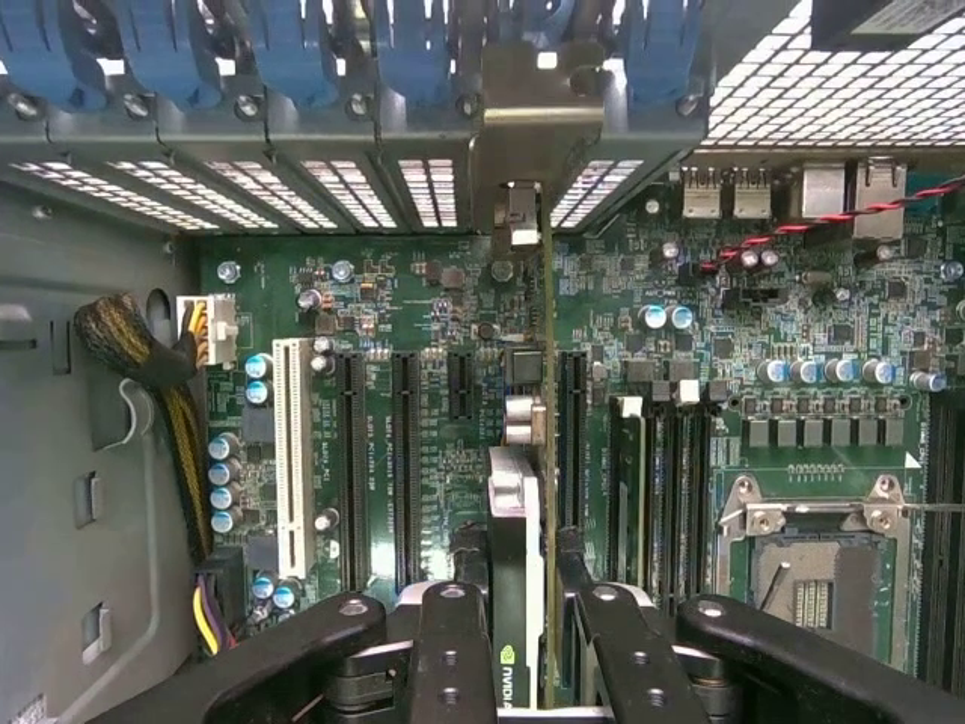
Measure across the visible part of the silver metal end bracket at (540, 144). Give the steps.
Actual size: about 2.2 cm
Opposite edges: (472, 144), (588, 144)
Size in pixels = 588 - 472 = 116 px
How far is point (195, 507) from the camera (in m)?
0.214
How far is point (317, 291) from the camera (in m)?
0.218
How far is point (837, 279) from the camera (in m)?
0.223
